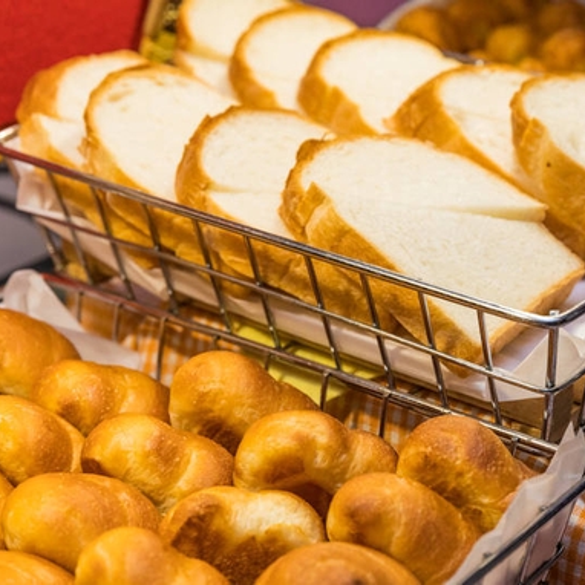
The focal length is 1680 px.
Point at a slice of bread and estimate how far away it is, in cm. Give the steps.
Location: (432, 235)
Edge pixels: (297, 164), (561, 299)
Size in pixels = √((561 − 297)² + (299 − 164)²) = 297 px
Physical size ≈ 15.9 cm
Depth = focal length × physical size / size in pixels = 1680 × 15.9 / 297 = 89.9 cm
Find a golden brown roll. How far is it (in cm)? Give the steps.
Location: (308, 455)
Edge pixels: (235, 457), (395, 455)
Size in pixels = √((395 − 235)² + (457 − 455)²) = 160 px
Physical size ≈ 7.2 cm
Depth = focal length × physical size / size in pixels = 1680 × 7.2 / 160 = 75.6 cm
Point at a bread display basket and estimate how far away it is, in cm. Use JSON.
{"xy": [487, 382], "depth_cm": 83.9}
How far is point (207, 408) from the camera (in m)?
0.812
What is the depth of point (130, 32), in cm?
116.2
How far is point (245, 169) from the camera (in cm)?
96.3
